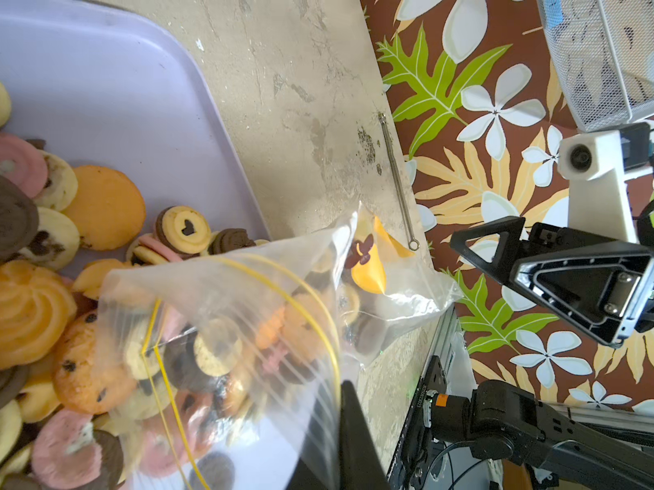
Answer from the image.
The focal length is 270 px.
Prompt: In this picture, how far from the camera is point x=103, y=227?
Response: 0.148 meters

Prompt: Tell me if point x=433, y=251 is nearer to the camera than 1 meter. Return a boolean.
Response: true

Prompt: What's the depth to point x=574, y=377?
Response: 0.589 meters

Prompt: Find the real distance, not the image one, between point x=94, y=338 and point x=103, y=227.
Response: 0.057 meters

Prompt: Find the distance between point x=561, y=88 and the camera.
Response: 0.410 meters

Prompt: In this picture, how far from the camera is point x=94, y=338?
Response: 0.121 meters

